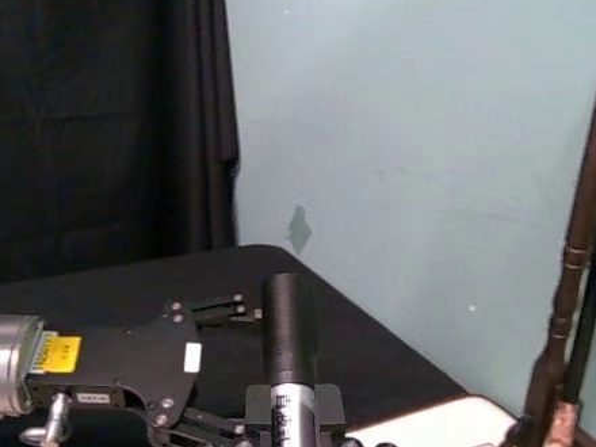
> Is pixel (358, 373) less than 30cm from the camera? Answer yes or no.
No
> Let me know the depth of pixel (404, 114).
54.1cm
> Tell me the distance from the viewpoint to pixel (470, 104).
46.5cm
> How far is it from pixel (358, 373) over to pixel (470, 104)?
26.8cm
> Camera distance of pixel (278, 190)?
82.5cm
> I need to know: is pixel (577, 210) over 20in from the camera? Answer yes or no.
No
